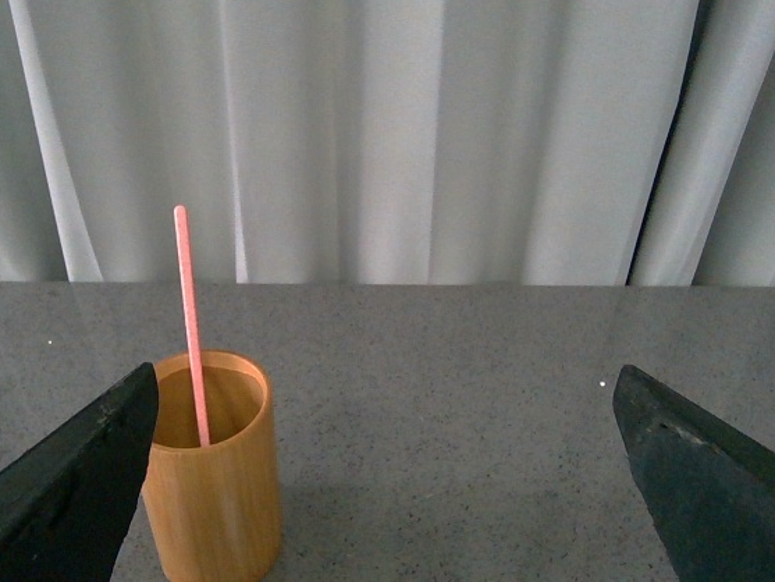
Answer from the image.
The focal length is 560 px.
the holder located at <212, 485> approach depth from the fingertips = 4.5 inches
the chopstick located at <192, 323> axial distance ahead of gripper = 7.6 inches
pre-approach end effector alignment for the holder located at <212, 485> = 2.8 inches left, 7.0 inches down
the chopstick located at <192, 323> lateral side vs the fingertips = Left
